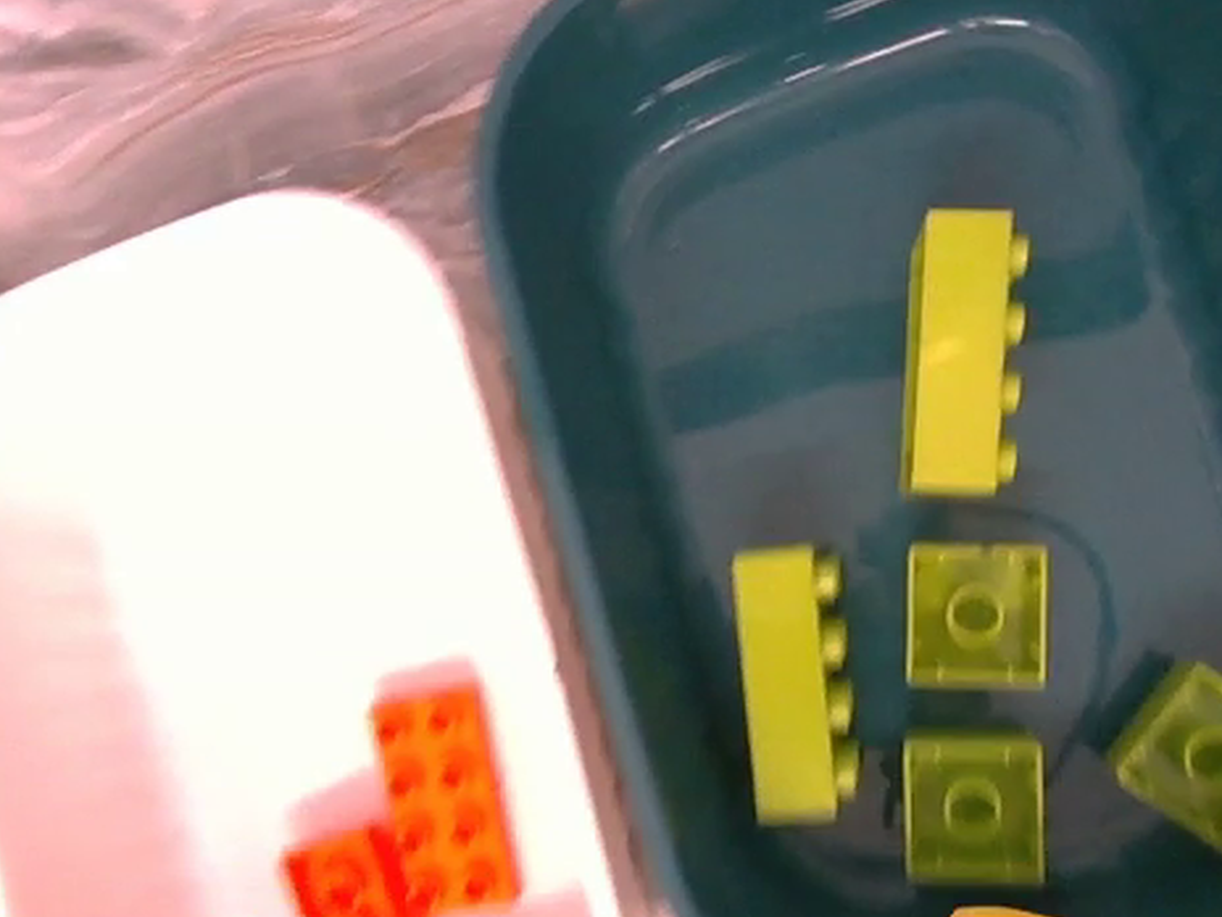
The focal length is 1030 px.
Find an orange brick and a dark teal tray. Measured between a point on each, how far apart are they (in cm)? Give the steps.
Orange brick: pixel (435, 736), depth ≈ 29.0 cm
Dark teal tray: pixel (728, 127), depth ≈ 27.0 cm
Gap in the image plane ≈ 18.2 cm
Depth gap = 29.0 − 27.0 = 2.0 cm
Total distance = √(gap in the image plane² + depth gap²) = √(18.2² + 2.0²) = 18.3 cm
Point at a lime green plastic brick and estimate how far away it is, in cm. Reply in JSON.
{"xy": [1207, 754], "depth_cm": 23.4}
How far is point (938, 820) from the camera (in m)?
0.249
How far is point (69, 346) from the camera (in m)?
0.280
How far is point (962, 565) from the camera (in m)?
0.246
